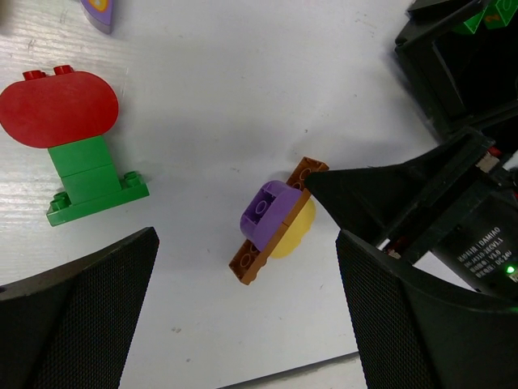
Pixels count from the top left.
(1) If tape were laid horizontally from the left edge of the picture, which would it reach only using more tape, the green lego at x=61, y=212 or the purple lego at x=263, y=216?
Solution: the purple lego
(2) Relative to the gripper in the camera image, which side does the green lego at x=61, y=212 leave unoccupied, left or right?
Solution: right
